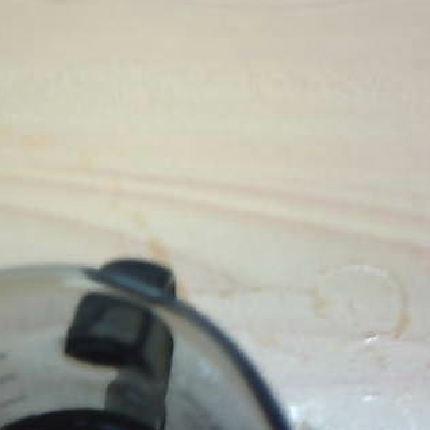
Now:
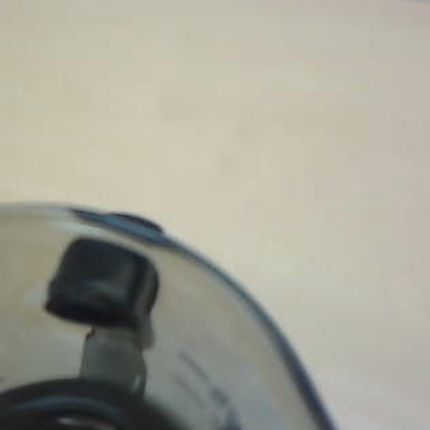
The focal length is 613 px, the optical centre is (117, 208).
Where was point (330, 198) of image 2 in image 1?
[181, 2]
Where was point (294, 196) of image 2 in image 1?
[140, 9]
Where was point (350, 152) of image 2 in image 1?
out of view
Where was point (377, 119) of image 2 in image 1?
out of view
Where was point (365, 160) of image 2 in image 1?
out of view
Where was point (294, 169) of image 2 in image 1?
out of view
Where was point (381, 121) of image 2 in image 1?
out of view
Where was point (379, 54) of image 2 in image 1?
out of view
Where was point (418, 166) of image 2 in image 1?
out of view
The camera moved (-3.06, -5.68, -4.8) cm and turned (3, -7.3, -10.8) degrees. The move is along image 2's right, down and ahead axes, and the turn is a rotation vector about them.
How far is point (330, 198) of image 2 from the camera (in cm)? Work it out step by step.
Same point in image 1: (181, 2)
Lens distortion: small
Without the rotation = (181, 2) rotated by (-3, 7.3, 10.8) degrees = (295, 55)
Disparity in y = 55 - 198 = -143 px
Pixels from centre = 55 - 208 = -153 px
Depth = (focal length * move down - pixels from centre * move ahead) / disparity = (613 * (-5.68) - (-153) * (-4.8)) / (-143) = (-3481.84 - 734.4) / (-143) = -4216.24 / (-143) = 29.5 cm
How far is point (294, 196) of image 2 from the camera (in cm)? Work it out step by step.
Same point in image 1: (140, 9)
Lens distortion: small
Without the rotation = (140, 9) rotated by (-3, 7.3, 10.8) degrees = (252, 56)
Disparity in y = 56 - 196 = -140 px
Pixels from centre = 56 - 208 = -152 px
Depth = (focal length * move down - pixels from centre * move ahead) / disparity = (613 * (-5.68) - (-152) * (-4.8)) / (-140) = (-3481.84 - 729.6) / (-140) = -4211.44 / (-140) = 30.1 cm
